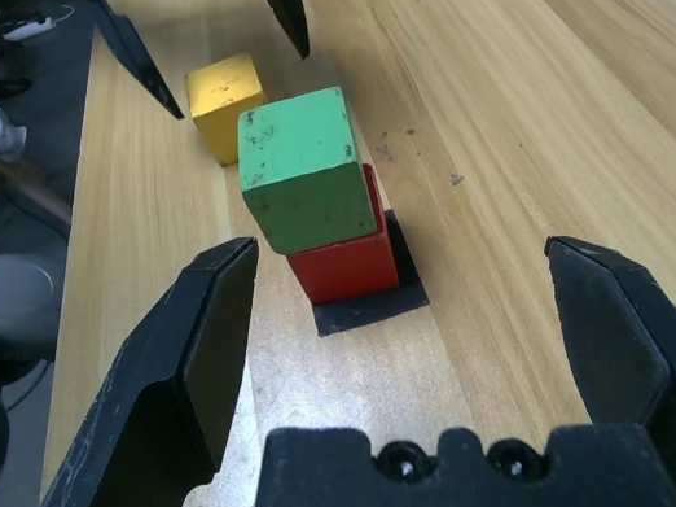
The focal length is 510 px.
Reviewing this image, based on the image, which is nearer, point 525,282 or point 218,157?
point 525,282

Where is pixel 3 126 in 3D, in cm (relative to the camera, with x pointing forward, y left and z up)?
(123.5, 81.5, 30.9)

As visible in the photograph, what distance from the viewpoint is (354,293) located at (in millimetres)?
223

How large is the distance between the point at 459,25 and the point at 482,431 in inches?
9.95

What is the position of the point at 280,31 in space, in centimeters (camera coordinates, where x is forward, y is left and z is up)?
(35.4, 4.1, 15.6)

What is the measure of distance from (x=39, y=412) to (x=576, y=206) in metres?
1.230

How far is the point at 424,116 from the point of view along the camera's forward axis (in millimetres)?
279

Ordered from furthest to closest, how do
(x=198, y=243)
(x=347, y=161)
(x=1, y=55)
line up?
(x=1, y=55)
(x=198, y=243)
(x=347, y=161)

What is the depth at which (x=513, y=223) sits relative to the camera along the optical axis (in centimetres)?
22.8

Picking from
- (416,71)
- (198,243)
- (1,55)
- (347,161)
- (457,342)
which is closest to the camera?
(347,161)

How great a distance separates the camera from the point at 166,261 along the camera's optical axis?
257 mm

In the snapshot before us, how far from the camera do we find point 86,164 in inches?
12.37

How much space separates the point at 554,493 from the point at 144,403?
0.059m

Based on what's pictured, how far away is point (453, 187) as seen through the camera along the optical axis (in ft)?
0.809

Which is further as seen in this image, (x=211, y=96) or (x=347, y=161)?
(x=211, y=96)

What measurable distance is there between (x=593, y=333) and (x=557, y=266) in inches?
0.89

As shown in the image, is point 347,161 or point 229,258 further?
point 347,161

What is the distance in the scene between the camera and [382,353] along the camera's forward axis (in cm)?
20.7

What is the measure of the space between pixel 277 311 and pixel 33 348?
0.320m

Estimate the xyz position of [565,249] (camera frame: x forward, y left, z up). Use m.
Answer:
(0.115, -0.052, 0.001)

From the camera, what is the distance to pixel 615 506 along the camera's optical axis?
54 mm

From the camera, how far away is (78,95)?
1.934 meters
